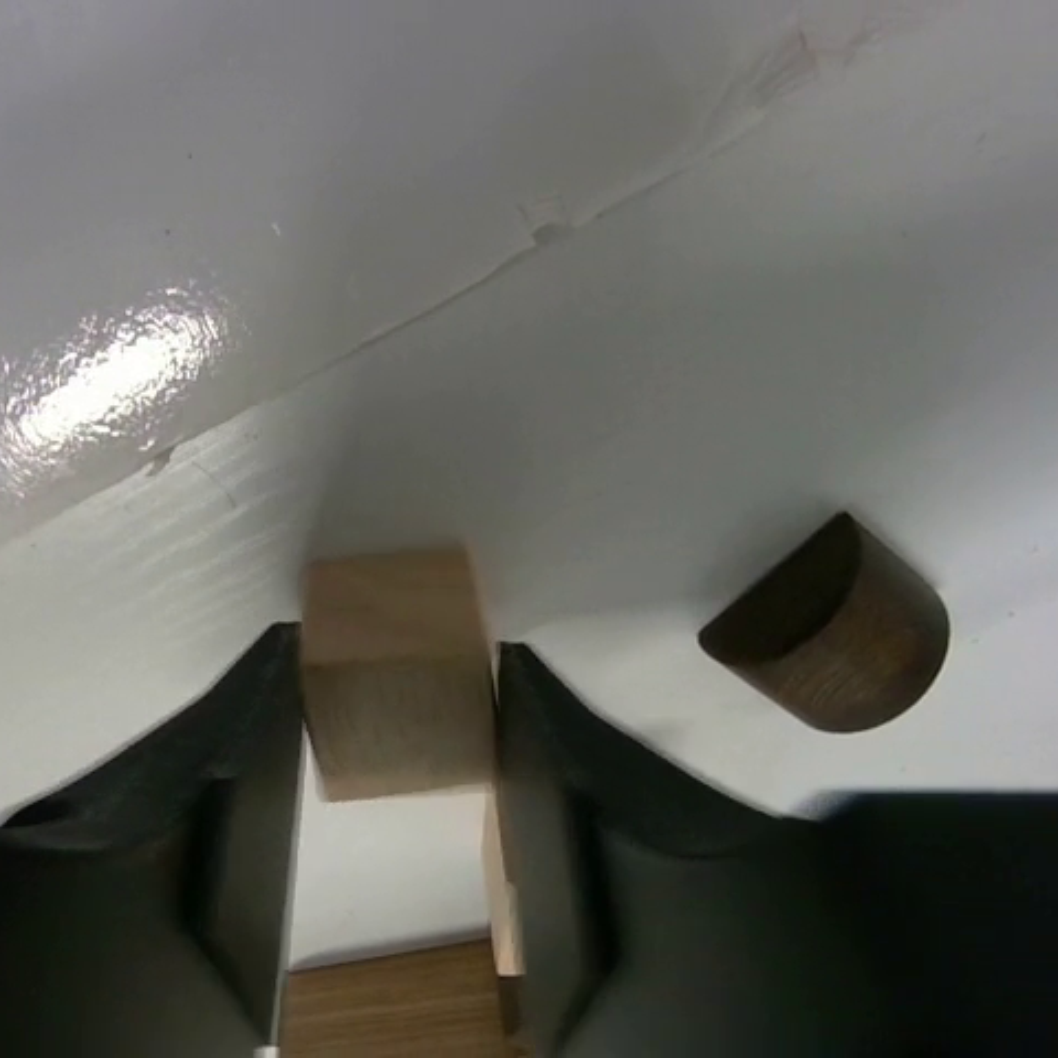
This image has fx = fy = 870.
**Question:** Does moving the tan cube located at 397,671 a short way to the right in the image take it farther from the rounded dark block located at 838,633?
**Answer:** No.

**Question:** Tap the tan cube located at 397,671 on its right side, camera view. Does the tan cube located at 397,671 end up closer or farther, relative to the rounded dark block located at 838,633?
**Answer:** Farther.

